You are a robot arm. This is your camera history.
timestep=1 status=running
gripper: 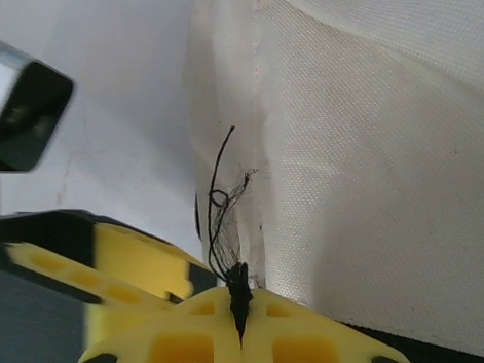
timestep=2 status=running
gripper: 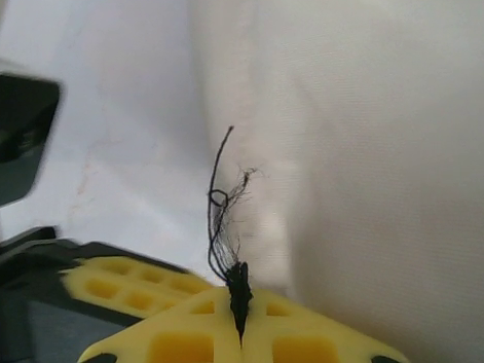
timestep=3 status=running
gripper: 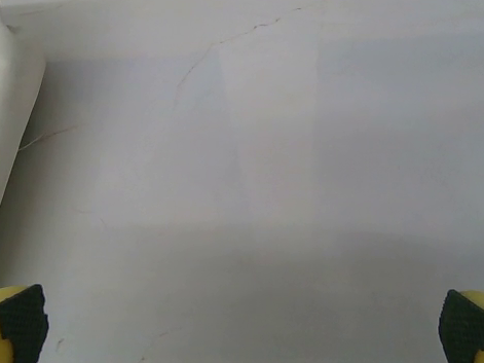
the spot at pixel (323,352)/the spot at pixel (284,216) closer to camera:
the spot at pixel (323,352)
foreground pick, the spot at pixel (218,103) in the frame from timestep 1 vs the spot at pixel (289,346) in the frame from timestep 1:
the spot at pixel (289,346) in the frame from timestep 1
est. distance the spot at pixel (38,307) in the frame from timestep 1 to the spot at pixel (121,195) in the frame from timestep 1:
22 cm
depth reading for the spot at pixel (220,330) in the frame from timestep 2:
7 cm
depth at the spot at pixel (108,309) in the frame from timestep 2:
11 cm
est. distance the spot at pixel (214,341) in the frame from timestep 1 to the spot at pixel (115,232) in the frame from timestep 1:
13 cm
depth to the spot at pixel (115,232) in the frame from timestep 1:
19 cm
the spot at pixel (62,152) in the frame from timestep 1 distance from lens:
35 cm
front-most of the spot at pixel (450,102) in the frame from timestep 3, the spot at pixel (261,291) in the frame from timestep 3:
the spot at pixel (261,291) in the frame from timestep 3
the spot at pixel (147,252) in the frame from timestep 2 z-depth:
30 cm
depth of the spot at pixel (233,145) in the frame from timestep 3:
23 cm
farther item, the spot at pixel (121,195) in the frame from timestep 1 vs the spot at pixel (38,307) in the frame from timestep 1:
the spot at pixel (121,195) in the frame from timestep 1
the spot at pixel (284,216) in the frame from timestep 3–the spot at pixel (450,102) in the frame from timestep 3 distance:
12 cm
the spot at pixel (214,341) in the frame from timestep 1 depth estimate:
7 cm
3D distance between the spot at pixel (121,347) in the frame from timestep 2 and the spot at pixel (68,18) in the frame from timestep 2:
36 cm
